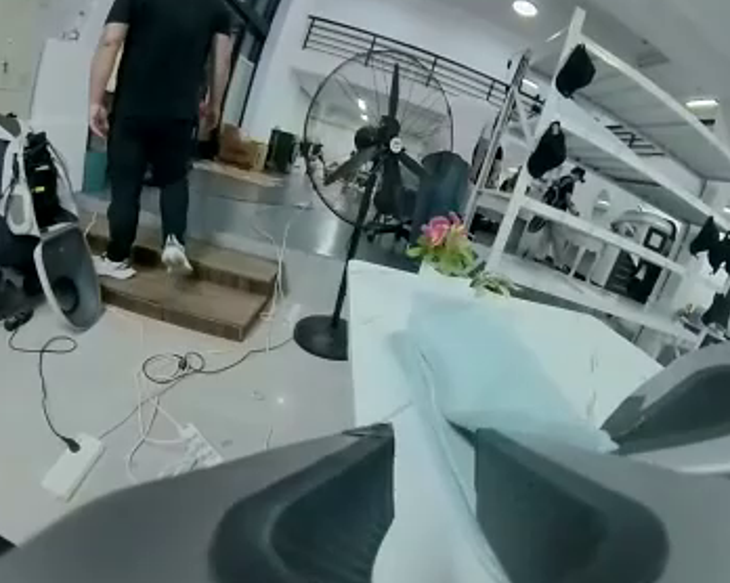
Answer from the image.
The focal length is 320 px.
Between the point at x=548, y=227 and the point at x=447, y=80, which is further from where the shot was taken?
Answer: the point at x=447, y=80
What's the depth to the point at x=668, y=338?
Answer: 1.97 m
Which has more distance from the camera: the point at x=395, y=1 or the point at x=596, y=261?
Answer: the point at x=395, y=1
Need depth of the point at x=550, y=365 from the camera.
Answer: 0.41 m
How far away does the point at x=233, y=162 sit from the point where this was shot?
Answer: 5.15 m
Find the real distance, not the image one, between the point at x=550, y=365 and the point at x=596, y=261.
Answer: 4.90 m
